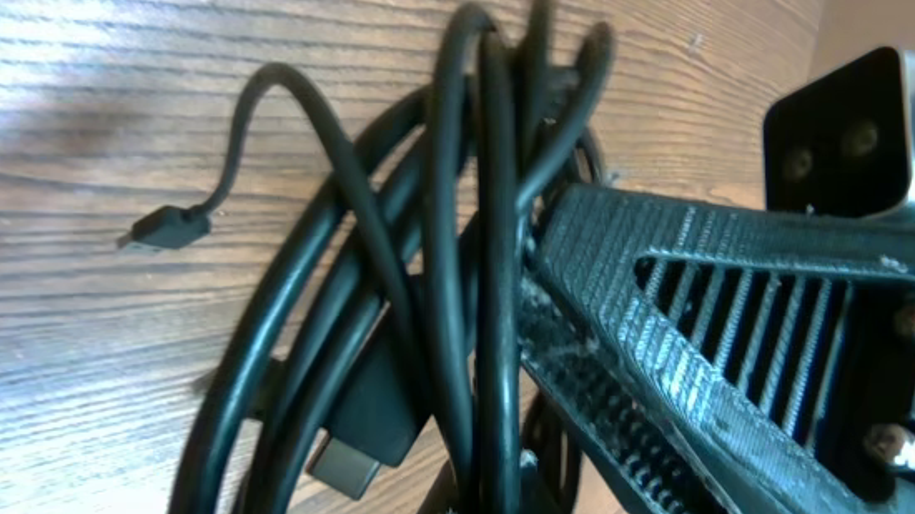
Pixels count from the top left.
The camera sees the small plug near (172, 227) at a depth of 21.6 centimeters.
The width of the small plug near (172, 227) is 1.6 centimeters.
